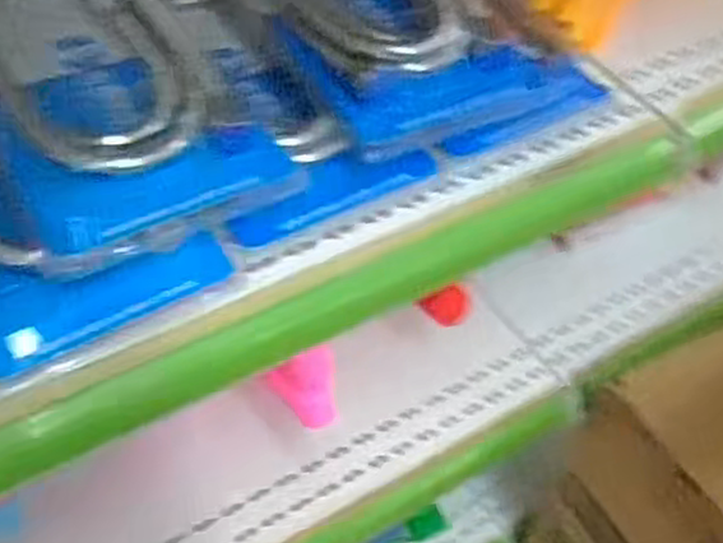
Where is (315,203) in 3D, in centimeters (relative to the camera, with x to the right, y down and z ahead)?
(-2.6, -3.9, 50.1)

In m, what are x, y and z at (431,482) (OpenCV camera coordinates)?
(0.062, 0.186, 0.796)

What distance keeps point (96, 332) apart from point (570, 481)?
0.591 m

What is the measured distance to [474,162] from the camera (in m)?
0.541

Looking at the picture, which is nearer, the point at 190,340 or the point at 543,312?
the point at 190,340

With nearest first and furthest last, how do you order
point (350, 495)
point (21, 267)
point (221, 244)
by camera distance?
point (21, 267)
point (221, 244)
point (350, 495)

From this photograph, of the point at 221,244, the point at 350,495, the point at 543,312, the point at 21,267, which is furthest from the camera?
the point at 543,312

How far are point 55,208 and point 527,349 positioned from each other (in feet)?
1.755

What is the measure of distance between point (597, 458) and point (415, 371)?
7.56 inches

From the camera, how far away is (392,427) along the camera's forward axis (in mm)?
809

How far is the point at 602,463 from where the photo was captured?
84.6 centimetres

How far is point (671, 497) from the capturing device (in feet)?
2.538

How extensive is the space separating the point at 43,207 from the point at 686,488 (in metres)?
0.568

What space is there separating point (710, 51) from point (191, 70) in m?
0.379

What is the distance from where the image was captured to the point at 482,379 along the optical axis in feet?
2.778

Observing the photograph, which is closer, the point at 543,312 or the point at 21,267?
the point at 21,267

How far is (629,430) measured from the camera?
2.600 feet

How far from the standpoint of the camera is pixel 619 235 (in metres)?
0.967

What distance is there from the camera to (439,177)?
1.750 ft

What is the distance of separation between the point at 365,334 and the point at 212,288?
0.406 m

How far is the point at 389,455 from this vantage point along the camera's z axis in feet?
2.599

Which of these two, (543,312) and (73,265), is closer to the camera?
(73,265)

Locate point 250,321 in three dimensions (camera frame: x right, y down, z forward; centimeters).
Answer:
(-5.9, 2.7, 48.2)
